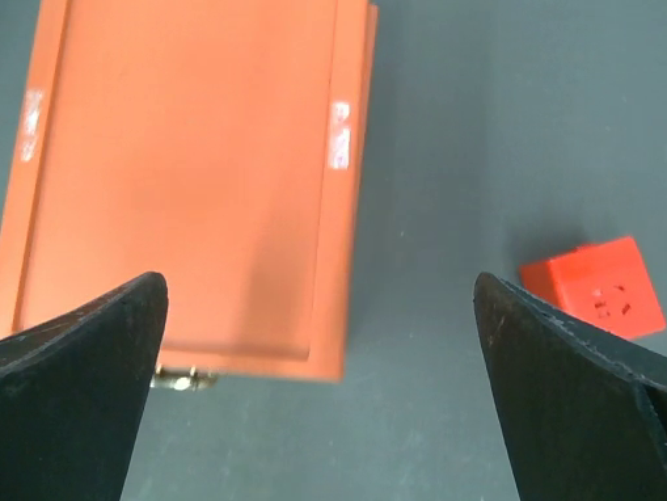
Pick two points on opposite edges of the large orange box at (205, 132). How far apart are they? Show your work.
Actual size ≈ 16.1 cm
Edge pixels: (20, 115), (361, 148)
Apparent size = √((361 − 20)² + (148 − 115)²) = 343 px
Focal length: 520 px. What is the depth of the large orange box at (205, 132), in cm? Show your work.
Distance = focal length × actual size ÷ apparent size = 520 × 16.1 ÷ 343 = 24.4 cm
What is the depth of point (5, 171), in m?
0.394
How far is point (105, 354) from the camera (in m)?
0.106
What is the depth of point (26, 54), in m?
0.410
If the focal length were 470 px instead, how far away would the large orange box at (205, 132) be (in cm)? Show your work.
Distance = focal length × actual size ÷ apparent size = 470 × 16.1 ÷ 343 = 22.1 cm
